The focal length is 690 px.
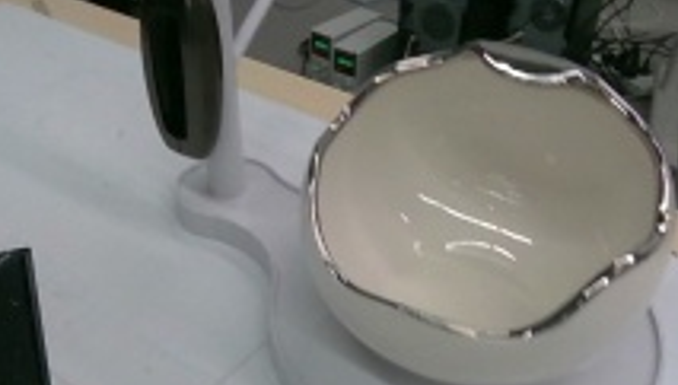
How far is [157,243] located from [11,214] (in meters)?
0.09

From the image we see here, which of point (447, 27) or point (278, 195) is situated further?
point (447, 27)

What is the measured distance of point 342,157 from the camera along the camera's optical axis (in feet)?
0.92

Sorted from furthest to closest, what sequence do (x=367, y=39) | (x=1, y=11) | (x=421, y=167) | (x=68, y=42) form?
(x=367, y=39)
(x=1, y=11)
(x=68, y=42)
(x=421, y=167)

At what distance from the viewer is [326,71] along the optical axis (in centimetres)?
184.9

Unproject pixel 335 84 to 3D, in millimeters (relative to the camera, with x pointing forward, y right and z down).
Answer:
(1827, -13, -277)

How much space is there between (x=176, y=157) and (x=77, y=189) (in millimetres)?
63

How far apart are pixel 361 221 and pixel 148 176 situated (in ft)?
0.56

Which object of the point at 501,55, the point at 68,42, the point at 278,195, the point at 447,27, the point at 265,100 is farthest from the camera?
the point at 447,27

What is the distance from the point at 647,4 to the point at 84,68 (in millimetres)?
2133

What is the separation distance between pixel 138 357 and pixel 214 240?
0.08 metres

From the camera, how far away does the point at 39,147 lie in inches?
17.01

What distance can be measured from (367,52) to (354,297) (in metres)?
1.59

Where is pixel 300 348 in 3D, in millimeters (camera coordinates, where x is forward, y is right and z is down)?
(282, -16, 65)

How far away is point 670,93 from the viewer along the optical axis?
1.72 meters

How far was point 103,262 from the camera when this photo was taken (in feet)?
1.12

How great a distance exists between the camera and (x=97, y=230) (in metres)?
0.36

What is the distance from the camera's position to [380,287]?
0.30 m

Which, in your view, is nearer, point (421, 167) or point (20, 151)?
point (421, 167)

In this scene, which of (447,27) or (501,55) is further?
(447,27)

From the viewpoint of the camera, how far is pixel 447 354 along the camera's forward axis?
22.7 cm

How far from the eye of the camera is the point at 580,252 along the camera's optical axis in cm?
28.9

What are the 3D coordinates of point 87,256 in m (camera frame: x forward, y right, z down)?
(0.347, -0.130, 0.033)
